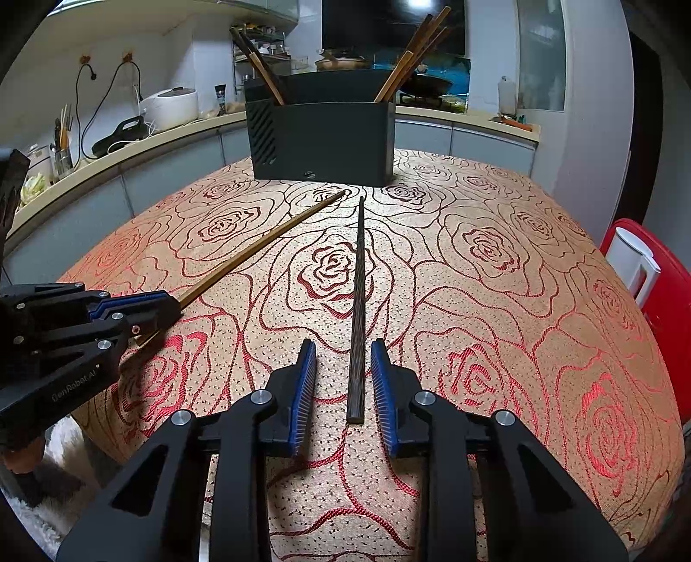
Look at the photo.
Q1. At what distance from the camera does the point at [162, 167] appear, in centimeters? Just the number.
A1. 62.7

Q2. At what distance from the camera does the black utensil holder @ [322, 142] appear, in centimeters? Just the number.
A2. 31.6

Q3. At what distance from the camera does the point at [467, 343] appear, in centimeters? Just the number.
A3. 13.5

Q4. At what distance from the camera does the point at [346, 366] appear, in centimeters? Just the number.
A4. 12.6

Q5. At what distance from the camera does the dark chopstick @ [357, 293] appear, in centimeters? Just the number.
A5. 16.6

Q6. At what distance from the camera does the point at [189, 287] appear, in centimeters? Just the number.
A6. 17.5

